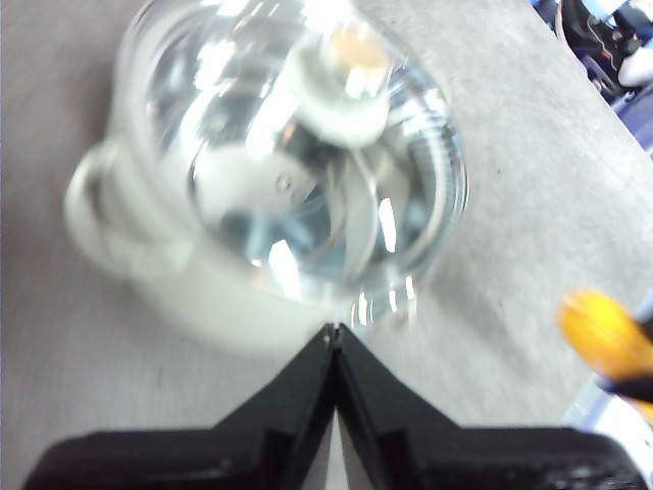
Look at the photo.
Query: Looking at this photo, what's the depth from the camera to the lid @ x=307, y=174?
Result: 0.371 m
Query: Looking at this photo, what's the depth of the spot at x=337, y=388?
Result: 0.113 m
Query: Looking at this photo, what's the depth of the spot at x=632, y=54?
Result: 1.018 m
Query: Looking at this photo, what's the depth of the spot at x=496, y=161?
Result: 0.607 m
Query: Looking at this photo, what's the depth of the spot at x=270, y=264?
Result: 0.250 m
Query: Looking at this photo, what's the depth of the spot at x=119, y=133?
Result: 0.244 m
